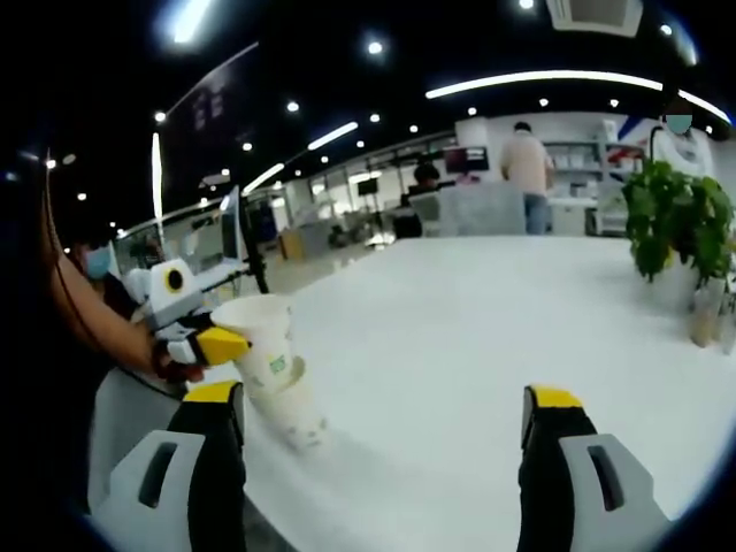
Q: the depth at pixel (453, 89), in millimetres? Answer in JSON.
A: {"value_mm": 2610}
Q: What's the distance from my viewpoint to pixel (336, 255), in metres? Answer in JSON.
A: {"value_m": 5.196}
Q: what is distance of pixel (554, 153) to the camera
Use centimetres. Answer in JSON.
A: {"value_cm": 331.1}
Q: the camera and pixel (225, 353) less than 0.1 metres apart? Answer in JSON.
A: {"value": false}
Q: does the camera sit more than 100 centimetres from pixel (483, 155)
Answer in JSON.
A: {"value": true}
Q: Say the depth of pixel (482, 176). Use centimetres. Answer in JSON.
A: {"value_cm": 276.3}
